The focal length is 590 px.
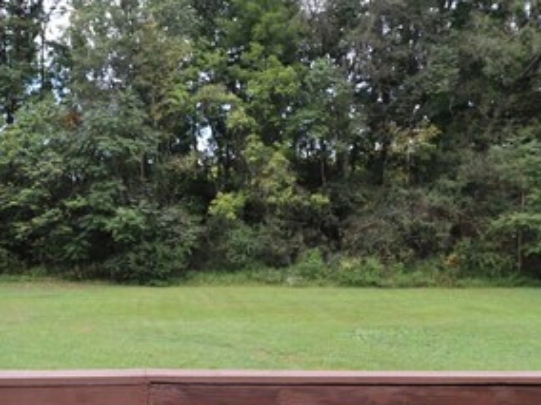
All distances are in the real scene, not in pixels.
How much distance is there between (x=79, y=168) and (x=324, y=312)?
30.1ft

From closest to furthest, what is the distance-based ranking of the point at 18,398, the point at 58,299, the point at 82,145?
the point at 18,398, the point at 58,299, the point at 82,145

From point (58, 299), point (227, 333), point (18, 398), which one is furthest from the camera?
point (58, 299)

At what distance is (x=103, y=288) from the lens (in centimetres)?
1557

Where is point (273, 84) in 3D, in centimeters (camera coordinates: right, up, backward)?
(-3, 379, -1957)

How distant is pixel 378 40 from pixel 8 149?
40.1 feet

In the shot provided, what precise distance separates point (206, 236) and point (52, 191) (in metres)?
4.95

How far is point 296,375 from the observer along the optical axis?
5.72 ft

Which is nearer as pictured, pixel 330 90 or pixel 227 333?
pixel 227 333

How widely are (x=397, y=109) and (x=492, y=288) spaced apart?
6.86 m

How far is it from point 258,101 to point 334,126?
262cm

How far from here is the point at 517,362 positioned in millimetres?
8102

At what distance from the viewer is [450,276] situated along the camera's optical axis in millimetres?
17587

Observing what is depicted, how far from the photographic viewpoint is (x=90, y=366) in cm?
696

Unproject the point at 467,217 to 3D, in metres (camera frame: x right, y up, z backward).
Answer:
(5.51, -0.46, -18.67)

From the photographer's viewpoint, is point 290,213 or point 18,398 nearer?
point 18,398

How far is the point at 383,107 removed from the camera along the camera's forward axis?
21.0 metres

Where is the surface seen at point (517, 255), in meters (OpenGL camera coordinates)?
(6.57, -1.49, -17.97)

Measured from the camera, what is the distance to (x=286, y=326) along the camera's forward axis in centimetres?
1025

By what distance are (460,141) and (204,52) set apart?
8.72 metres

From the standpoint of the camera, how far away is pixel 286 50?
69.1 feet

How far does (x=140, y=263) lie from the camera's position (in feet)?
55.6
